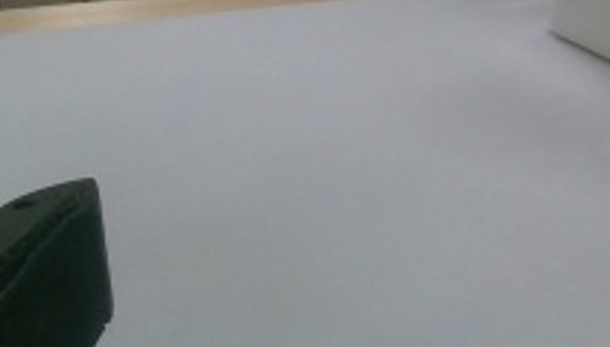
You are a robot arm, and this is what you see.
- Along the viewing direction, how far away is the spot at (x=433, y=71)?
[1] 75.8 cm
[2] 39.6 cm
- 2
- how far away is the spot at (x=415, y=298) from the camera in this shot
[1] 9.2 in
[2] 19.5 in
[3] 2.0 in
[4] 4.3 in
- 1
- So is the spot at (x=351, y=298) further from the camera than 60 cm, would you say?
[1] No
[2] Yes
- 1
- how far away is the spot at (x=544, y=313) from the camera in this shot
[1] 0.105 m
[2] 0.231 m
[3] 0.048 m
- 2
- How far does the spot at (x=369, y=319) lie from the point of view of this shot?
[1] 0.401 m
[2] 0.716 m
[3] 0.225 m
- 3
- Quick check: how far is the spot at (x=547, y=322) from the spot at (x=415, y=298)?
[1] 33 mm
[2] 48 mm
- 2
